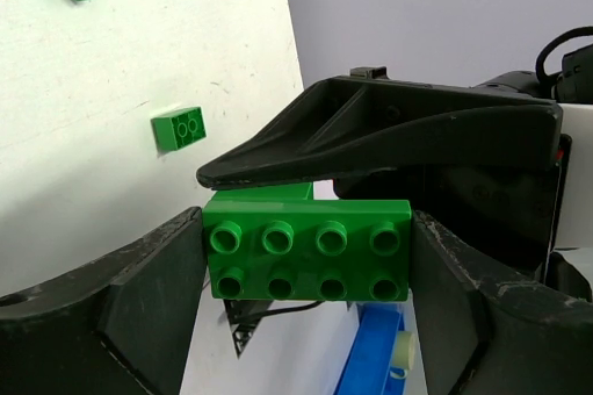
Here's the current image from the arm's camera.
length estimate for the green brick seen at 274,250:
61 mm
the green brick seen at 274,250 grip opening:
31 mm
